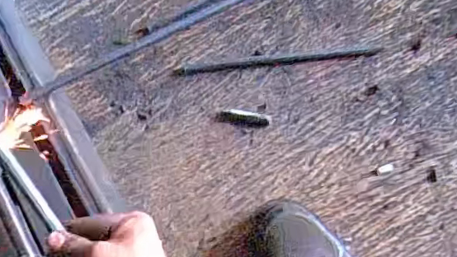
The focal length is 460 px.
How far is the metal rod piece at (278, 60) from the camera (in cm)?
64.7
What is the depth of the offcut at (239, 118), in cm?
61.7
